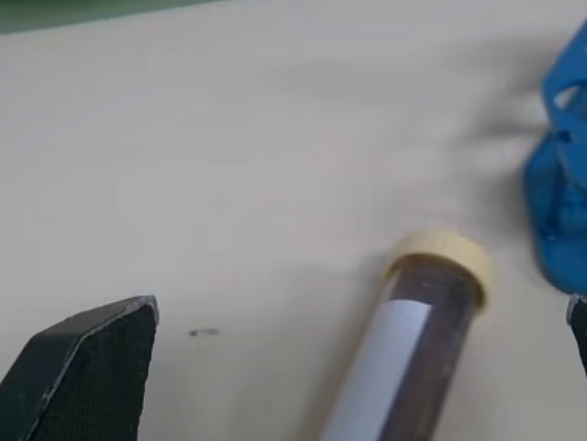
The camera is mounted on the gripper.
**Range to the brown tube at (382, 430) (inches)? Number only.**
5.9

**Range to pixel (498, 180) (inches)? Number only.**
9.5

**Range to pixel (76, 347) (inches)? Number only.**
2.9

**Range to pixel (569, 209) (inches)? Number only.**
8.6

